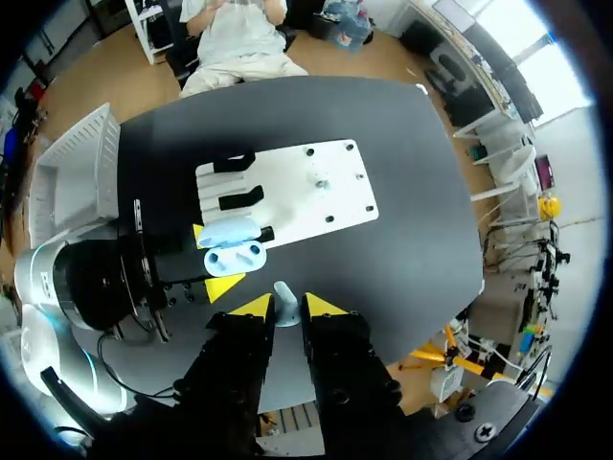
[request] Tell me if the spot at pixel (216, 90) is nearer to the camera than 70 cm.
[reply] Yes
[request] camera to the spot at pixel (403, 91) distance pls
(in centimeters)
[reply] 42.9 cm
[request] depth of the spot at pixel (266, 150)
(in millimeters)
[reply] 338 mm
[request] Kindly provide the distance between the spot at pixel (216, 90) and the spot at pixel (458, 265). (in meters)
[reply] 0.706 m
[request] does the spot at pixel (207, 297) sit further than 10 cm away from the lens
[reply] Yes
